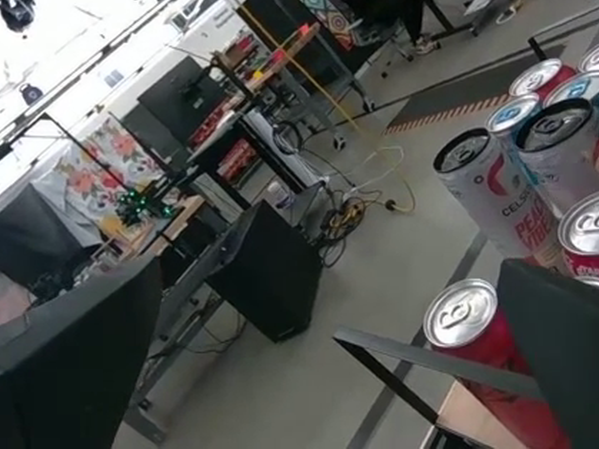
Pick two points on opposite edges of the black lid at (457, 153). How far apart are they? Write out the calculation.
Actual span ≈ 5.1 cm
Edge pixels: (435, 168), (487, 133)
Span in the image = √((487 - 435)² + (168 - 133)²) = 63 px
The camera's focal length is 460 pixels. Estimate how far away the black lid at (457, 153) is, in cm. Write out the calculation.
Distance from the camera = focal length · actual span / span in the image = 460 · 5.1 / 63 = 37.2 cm
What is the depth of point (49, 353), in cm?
6.5
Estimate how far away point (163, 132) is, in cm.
311.8
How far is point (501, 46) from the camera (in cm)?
337.7
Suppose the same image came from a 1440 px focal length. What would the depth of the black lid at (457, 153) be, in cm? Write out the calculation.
Distance from the camera = focal length · actual span / span in the image = 1440 · 5.1 / 63 = 116.6 cm
